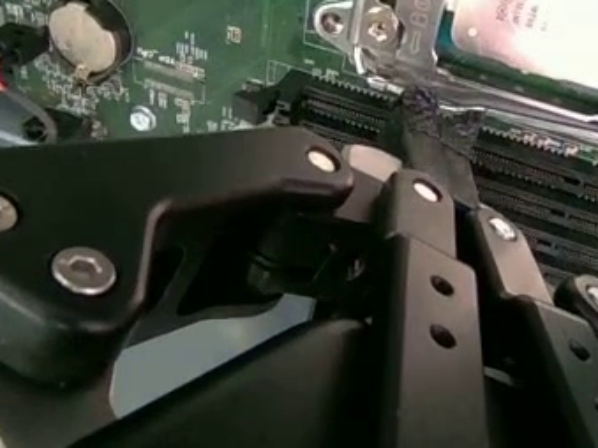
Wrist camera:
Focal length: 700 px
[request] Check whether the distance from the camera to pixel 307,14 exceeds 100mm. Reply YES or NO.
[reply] YES
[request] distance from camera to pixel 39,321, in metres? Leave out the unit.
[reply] 0.069
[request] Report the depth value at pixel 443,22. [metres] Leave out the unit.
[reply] 0.146
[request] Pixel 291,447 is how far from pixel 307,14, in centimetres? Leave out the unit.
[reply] 11.9
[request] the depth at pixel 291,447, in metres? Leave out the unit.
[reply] 0.070
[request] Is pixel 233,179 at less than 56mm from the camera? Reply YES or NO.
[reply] NO
